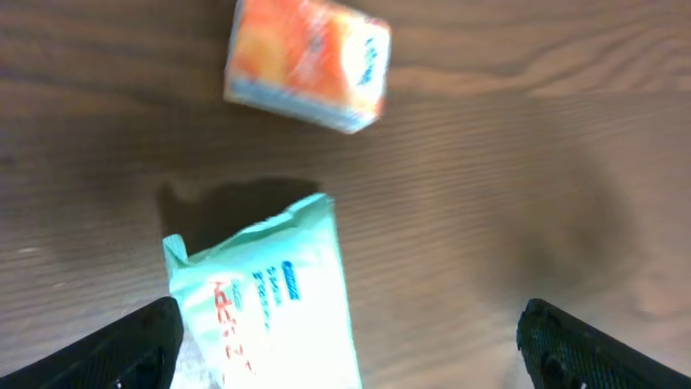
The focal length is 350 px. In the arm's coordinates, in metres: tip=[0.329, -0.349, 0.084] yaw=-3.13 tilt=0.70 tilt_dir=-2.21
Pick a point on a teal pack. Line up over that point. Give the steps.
Teal pack: pixel (257, 287)
Spot straight below the gripper: (286, 287)
Gap right in the picture ≈ -0.012 m
Gap up in the picture ≈ 0.000 m
Picture right, in the arm's axes = (cos(yaw), sin(yaw)) = (cos(-3.13), sin(-3.13)) = (-1.000, -0.012)
Picture up, in the arm's axes = (-sin(yaw), cos(yaw)) = (0.012, -1.000)
Move = gap right * picture right + gap up * picture up = -0.012 * (-1.000, -0.012) + 0.000 * (0.012, -1.000) = (0.012, 0.000) m
Goal = tip + move = (0.329, -0.349) + (0.012, 0.000) = (0.341, -0.349) m
Distance to move = sqrt(0.012^2 + 0.000^2) = 0.012 m
Lined up already (within 0.02 m)? 0.012 < 0.02, so yes
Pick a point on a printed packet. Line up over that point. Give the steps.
Printed packet: pixel (308, 52)
Spot straight below the gripper: (286, 287)
Gap right in the picture ≈ 0.008 m
Gap up in the picture ≈ 0.102 m
Picture right, in the arm's axes = (cos(yaw), sin(yaw)) = (cos(-3.13), sin(-3.13)) = (-1.000, -0.012)
Picture up, in the arm's axes = (-sin(yaw), cos(yaw)) = (0.012, -1.000)
Move = gap right * picture right + gap up * picture up = 0.008 * (-1.000, -0.012) + 0.102 * (0.012, -1.000) = (-0.007, -0.102) m
Goal = tip + move = (0.329, -0.349) + (-0.007, -0.102) = (0.322, -0.451) m
Distance to move = sqrt((-0.007)^2 + (-0.102)^2) = 0.102 m
Lined up already (within 0.02 m)? 0.102 >= 0.02, so no
